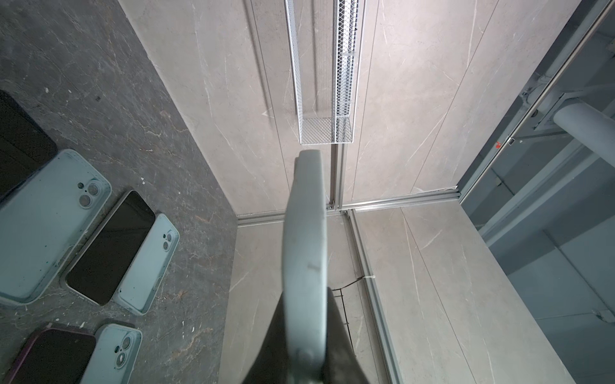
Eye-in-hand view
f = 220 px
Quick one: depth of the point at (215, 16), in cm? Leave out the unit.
42.5
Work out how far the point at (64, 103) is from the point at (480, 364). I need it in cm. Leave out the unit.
101.9
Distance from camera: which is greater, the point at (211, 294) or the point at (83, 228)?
point at (211, 294)
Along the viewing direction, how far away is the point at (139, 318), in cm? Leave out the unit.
34.2
